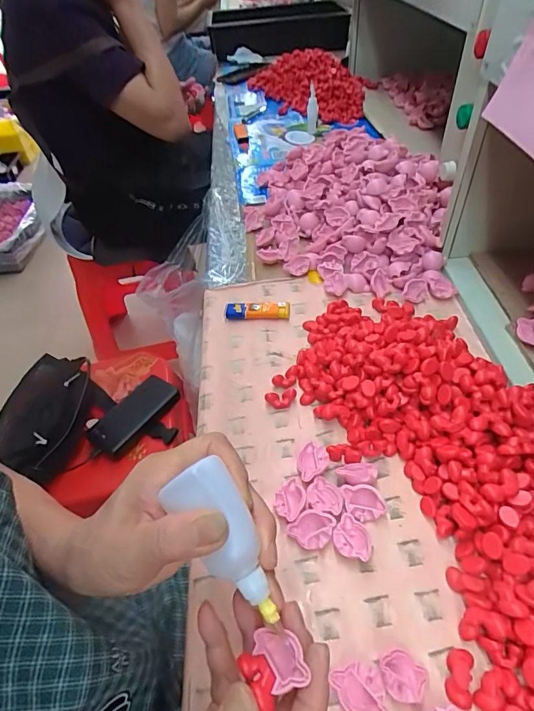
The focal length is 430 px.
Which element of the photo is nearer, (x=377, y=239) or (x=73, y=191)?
(x=377, y=239)

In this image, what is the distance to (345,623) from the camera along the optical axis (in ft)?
0.993

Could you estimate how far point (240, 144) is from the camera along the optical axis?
957 mm

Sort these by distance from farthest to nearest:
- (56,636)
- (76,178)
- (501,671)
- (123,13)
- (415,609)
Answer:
1. (76,178)
2. (123,13)
3. (415,609)
4. (501,671)
5. (56,636)

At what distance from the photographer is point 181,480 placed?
0.234m

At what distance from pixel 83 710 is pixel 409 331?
1.197 ft

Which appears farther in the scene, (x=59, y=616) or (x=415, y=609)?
(x=415, y=609)

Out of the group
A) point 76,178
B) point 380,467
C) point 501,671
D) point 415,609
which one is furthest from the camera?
point 76,178

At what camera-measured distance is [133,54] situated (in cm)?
88.3

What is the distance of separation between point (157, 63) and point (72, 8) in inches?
7.91

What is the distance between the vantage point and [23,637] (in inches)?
8.65

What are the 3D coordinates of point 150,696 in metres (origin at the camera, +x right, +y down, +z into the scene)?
(-0.079, 0.231, 0.289)

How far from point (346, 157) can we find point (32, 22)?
2.514 ft

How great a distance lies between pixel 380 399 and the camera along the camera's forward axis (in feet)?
1.314

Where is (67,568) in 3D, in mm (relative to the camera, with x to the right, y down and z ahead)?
(-117, 125, 249)

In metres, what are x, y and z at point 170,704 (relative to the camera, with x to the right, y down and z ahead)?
(-0.079, 0.285, 0.347)

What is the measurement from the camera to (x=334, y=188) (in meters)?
0.653

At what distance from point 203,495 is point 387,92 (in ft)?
3.959

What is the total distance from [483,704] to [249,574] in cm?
17.6

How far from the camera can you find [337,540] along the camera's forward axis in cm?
32.8

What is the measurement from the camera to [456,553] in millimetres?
327

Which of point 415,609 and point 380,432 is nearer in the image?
point 415,609

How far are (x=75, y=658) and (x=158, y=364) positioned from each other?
2.147 ft
